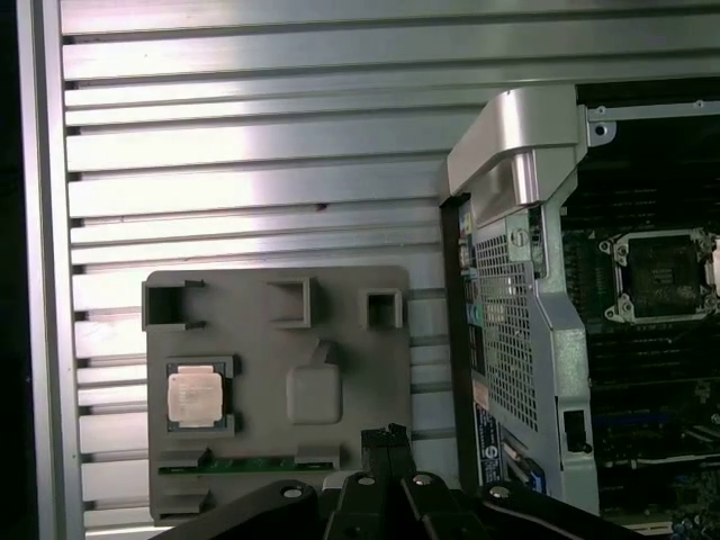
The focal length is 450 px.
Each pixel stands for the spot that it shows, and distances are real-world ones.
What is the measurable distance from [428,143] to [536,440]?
253mm

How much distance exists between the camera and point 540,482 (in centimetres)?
23.2

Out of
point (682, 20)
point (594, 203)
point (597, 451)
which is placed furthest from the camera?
point (682, 20)

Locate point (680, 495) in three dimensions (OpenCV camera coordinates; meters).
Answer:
(0.264, 0.181, 0.361)

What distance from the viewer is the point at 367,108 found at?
1.267ft

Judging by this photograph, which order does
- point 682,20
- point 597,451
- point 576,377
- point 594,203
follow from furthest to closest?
point 682,20 > point 594,203 > point 597,451 > point 576,377

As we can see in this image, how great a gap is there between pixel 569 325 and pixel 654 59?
32.3 centimetres

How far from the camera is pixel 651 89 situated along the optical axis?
0.21m

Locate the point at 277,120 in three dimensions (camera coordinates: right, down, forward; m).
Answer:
(-0.069, -0.133, 0.384)

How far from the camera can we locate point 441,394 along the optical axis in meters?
0.38

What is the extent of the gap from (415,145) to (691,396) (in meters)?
0.31

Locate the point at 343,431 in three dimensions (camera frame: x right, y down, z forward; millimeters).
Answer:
(-12, 130, 371)

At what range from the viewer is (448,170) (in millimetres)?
328

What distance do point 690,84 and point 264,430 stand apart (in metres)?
0.36

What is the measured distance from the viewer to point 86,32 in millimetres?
384

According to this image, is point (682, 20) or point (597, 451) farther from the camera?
point (682, 20)

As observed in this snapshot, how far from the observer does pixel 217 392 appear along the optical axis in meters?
0.35

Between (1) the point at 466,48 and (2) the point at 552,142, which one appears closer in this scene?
(2) the point at 552,142

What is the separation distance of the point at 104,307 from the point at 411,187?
0.923ft

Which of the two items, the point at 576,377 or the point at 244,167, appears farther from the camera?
the point at 244,167

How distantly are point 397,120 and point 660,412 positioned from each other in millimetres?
327

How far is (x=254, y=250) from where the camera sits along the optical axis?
381 millimetres

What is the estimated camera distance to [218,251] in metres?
0.38
